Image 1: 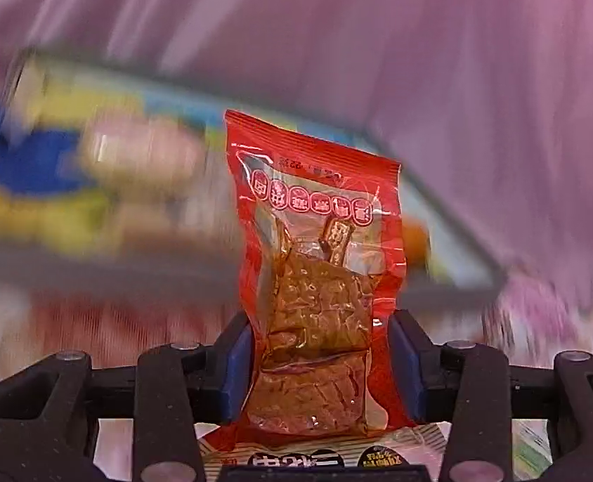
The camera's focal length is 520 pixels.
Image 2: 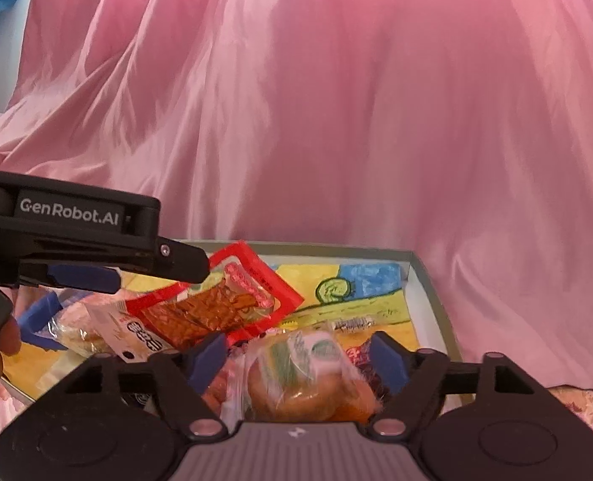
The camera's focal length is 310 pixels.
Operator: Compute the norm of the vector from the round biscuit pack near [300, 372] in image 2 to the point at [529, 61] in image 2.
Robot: 46.3cm.
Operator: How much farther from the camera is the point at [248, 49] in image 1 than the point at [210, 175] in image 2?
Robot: 11.4cm.
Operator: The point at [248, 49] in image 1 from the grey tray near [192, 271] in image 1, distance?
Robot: 29.4cm.
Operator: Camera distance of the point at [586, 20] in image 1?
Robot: 56.5cm.
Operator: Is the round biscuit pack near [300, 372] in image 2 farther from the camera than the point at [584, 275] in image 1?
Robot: No.
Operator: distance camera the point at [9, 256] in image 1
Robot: 20.5cm.
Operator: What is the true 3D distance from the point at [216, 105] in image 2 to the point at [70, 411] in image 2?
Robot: 33.7cm.
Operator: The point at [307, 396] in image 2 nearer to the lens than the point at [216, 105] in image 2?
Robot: Yes.
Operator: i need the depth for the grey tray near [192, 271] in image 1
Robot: 24.4cm.
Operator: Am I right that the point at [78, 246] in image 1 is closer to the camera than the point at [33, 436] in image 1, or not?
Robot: No.
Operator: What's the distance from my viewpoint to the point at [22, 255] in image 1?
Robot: 20.7cm.
